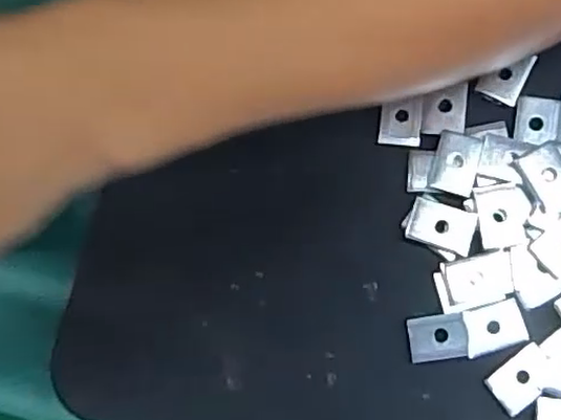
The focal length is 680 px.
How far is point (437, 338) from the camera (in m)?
0.293
